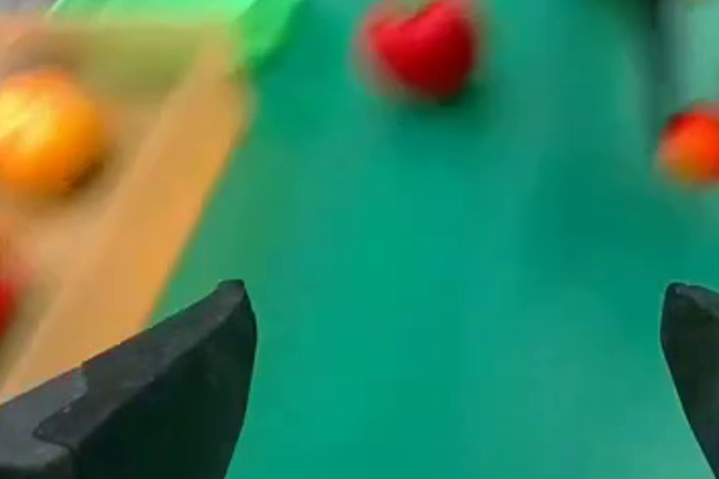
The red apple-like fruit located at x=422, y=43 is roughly 6.1 cm across.
